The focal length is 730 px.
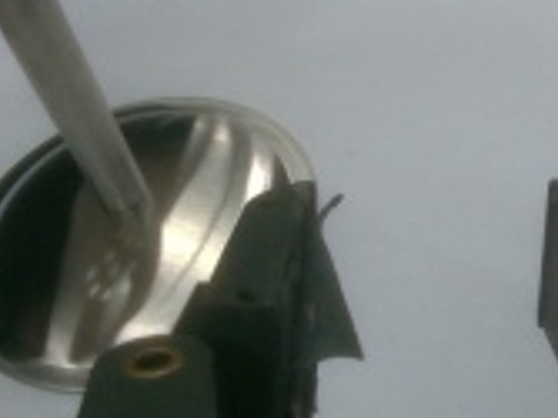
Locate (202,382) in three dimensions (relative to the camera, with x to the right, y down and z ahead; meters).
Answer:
(-0.007, 0.016, 0.068)

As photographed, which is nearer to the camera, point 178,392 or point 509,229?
point 178,392

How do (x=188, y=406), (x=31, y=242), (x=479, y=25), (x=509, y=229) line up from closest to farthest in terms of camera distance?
(x=188, y=406)
(x=509, y=229)
(x=31, y=242)
(x=479, y=25)

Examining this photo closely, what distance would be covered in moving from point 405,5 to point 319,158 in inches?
4.53

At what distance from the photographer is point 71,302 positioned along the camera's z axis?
0.285m

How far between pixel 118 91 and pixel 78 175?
0.060 m

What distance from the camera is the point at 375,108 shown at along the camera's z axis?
0.328 meters

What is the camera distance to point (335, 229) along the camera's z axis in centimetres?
28.9

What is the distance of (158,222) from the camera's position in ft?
0.982

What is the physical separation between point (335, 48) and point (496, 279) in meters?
0.153

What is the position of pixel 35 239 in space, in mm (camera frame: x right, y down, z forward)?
(-97, 12, 306)

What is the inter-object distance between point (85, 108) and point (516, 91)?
18.6 centimetres

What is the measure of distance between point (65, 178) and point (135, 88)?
6.6 centimetres

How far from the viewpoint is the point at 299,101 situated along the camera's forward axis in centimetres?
33.9

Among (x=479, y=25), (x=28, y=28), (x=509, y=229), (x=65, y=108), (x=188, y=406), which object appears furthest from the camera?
(x=479, y=25)

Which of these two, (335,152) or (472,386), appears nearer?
(472,386)

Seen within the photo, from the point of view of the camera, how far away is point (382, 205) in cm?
29.2

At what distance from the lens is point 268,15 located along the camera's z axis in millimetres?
387

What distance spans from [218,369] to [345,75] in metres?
0.286

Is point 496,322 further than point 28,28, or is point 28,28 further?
point 496,322

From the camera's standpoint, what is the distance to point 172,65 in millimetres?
372

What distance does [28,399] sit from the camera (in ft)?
0.877

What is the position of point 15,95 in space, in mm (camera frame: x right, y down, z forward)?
(-129, -57, 377)
